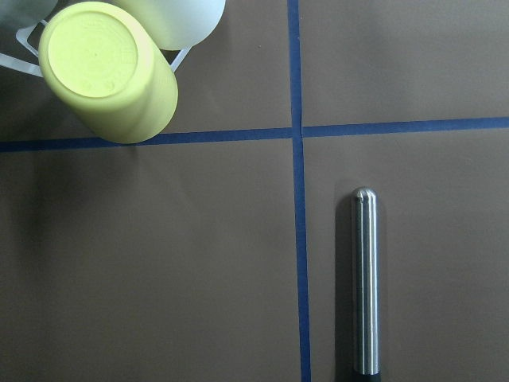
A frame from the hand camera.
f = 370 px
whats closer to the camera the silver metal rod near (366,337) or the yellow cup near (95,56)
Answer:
Looking at the silver metal rod near (366,337) and the yellow cup near (95,56), what sits nearer the lens is the yellow cup.
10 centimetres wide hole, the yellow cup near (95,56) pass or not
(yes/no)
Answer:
Yes.
